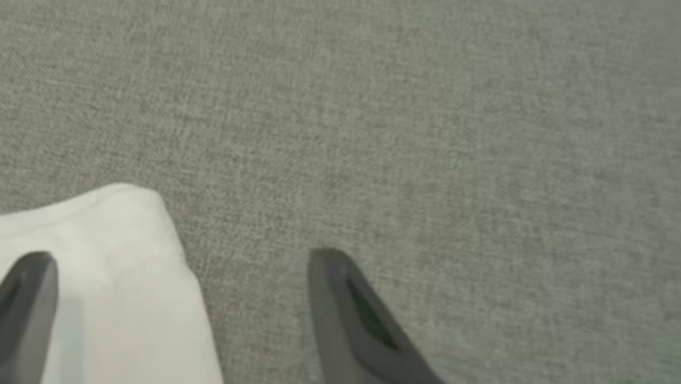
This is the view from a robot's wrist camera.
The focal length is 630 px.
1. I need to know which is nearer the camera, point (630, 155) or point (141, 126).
point (141, 126)
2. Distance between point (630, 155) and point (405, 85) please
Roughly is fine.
around 2 inches
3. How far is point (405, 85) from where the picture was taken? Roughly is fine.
around 7 inches
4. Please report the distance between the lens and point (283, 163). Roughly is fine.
around 6 inches
